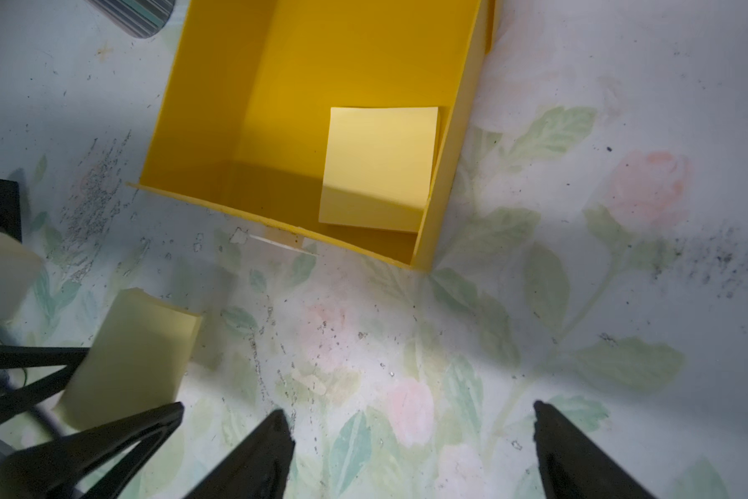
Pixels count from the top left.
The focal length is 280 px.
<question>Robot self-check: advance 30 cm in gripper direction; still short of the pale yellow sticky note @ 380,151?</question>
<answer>no</answer>
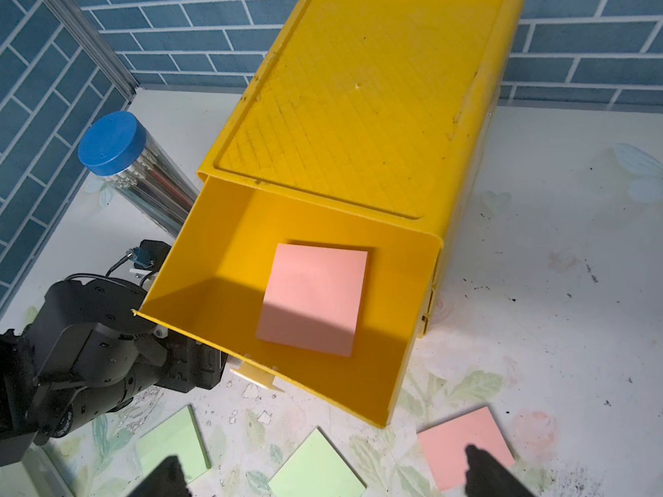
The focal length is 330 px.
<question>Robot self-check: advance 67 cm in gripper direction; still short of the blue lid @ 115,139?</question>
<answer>no</answer>
